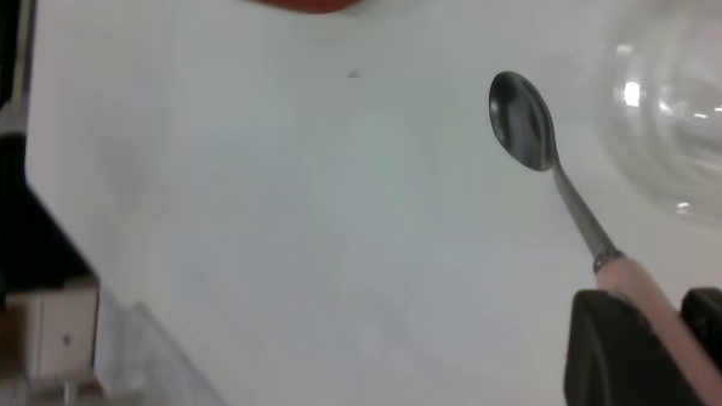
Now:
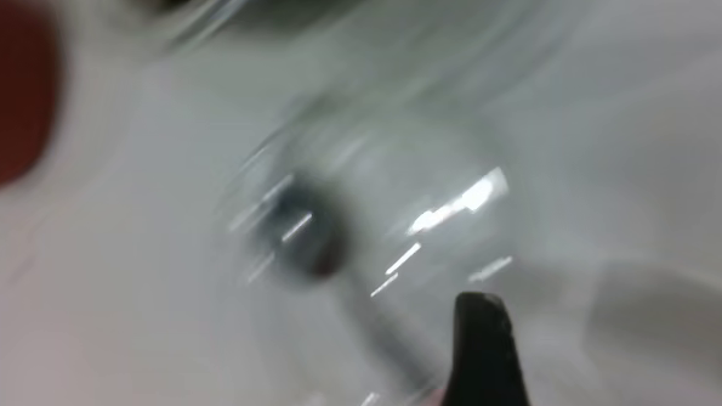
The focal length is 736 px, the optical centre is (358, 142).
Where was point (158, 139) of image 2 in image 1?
out of view
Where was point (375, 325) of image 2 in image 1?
[709, 142]
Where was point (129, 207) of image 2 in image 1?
[451, 39]
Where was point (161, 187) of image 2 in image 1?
[487, 24]
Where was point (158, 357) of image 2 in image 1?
[474, 163]
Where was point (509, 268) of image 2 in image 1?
out of view
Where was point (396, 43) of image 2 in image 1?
out of view
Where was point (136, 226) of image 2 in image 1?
[458, 56]
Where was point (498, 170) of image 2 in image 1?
out of view
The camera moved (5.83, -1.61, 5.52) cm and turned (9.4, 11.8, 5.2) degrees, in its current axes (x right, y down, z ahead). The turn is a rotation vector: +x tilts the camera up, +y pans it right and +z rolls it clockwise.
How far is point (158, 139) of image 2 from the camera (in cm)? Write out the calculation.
Match in image 1: out of view, so can't triangulate
Estimated depth ≈ 27.3 cm
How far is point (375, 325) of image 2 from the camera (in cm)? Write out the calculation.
Match in image 1: (709, 142)
Lens distortion: small
Without the rotation = (709, 142) rotated by (-9.4, -11.8, -5.2) degrees = (544, 236)
Disparity in x = 544 - 375 = 169 px
Pixels from centre = 544 - 358 = 186 px
Depth = (focal length × move right - pixels from centre × move ahead) / disparity = (736 × 5.83 - 186 × 5.52) / 169 = (4290.88 - 1026.72) / 169 = 3264.16 / 169 = 19.3 cm
